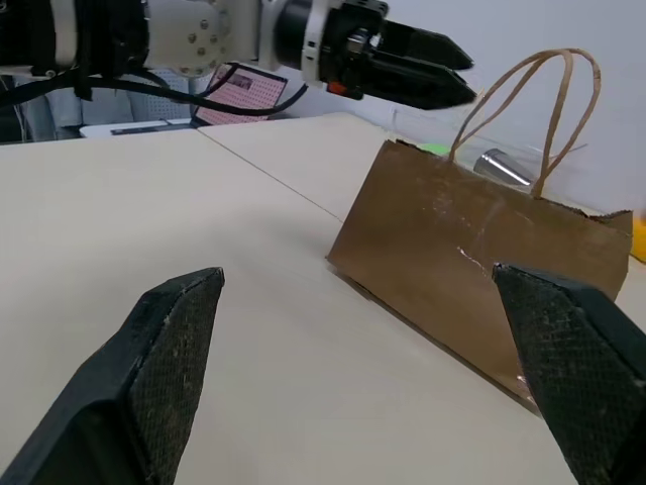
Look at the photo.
Operator: Estimate how far from the lens pixel (424, 245) is. Tell me briefly.
Robot: Maybe 321 mm.
Operator: Estimate how far from the lens pixel (185, 391) is. Tell me briefly.
Robot: Maybe 76 mm.
Operator: Estimate how far from the lens pixel (457, 360) is. Tell me briefly.
Robot: Maybe 301 mm.
Operator: Estimate how far from the lens pixel (83, 71) is. Tell me briefly.
Robot: Maybe 233 mm.
Operator: Estimate how far from the lens pixel (537, 305) is. Tell me briefly.
Robot: Maybe 83 mm.
